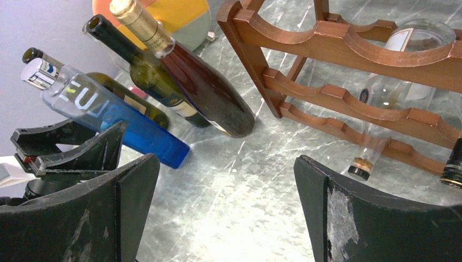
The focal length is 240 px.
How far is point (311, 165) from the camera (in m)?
0.117
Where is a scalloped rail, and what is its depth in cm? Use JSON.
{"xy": [400, 151], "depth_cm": 34.0}
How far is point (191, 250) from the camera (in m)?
0.448
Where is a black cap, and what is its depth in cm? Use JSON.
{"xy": [357, 172], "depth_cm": 33.4}
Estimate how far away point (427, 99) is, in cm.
34.2
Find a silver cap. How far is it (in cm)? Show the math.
Location: (41, 72)
Opposite edges: (33, 85), (46, 61)
Size in pixels = √((46 − 33)² + (85 − 61)²) = 27 px
Physical size ≈ 3.2 cm
Depth = focal length × physical size ÷ size in pixels = 240 × 3.2 ÷ 27 = 28.4 cm
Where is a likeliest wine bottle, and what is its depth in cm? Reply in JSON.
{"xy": [209, 91], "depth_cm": 34.8}
